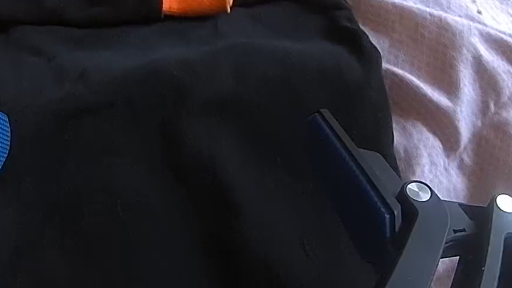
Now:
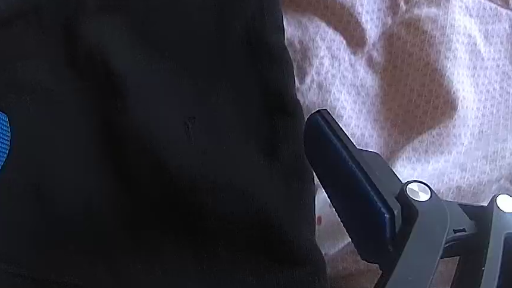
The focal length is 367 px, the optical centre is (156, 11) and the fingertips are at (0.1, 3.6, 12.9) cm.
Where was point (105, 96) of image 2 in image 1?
[214, 210]
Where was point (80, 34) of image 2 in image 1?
[183, 138]
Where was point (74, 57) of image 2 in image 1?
[177, 165]
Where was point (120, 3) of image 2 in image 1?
[229, 106]
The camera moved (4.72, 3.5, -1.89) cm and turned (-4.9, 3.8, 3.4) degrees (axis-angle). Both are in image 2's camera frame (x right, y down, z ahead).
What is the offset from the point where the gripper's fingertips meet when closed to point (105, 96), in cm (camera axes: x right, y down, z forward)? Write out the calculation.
Same point in image 1: (214, 210)
Lens distortion: too large to triangulate
Depth by eye ≈ 18.0 cm
Right of the camera ≈ -2.6 cm
Down from the camera ≈ 4.3 cm
Offset = (right, down, depth) - fingertips = (-2.6, 4.3, 18.0) - (0.1, 3.6, 12.9) = (-2.7, 0.7, 5.1) cm
Is that point where the fingertips would close? no
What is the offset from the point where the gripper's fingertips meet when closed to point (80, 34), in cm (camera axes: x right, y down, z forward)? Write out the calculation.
Same point in image 1: (183, 138)
Lens distortion: small
With the camera's turn undone = (183, 138) rotated by (4.9, -3.8, -3.4) degrees = (165, 102)
Shift in x = 165 - 80 = 85 px
Pixels from centre = 165 - 156 = 9 px
Depth = (focal length · move right - pixels from centre · move ahead) / shift = (367 · 4.72 - 9 · (-1.89)) / 85 = (1732.24 - (-17.01)) / 85 = 1749.25 / 85 = 20.6 cm
Right of the camera = (x - centre x) · depth / focal length = (80 - 156) · 20.6 / 367 = -4.3 cm
Down from the camera = (y - centre y) · depth / focal length = (34 - 11) · 20.6 / 367 = 1.3 cm
Offset = (right, down, depth) - fingertips = (-4.3, 1.3, 20.6) - (0.1, 3.6, 12.9) = (-4.4, -2.3, 7.7) cm
Is that point where the fingertips would close? no
